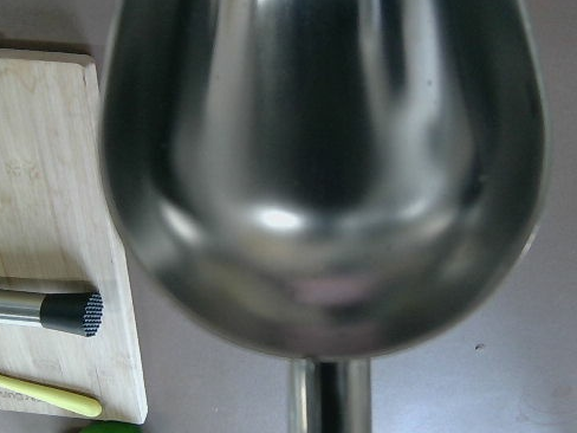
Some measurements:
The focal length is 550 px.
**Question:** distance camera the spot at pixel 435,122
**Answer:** Somewhere near 10.1 centimetres.

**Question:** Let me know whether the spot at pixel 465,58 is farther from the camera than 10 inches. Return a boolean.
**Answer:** false

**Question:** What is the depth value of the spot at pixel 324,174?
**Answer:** I'd estimate 9.2 centimetres.

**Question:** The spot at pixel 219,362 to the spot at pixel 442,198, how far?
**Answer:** Around 38.8 centimetres.

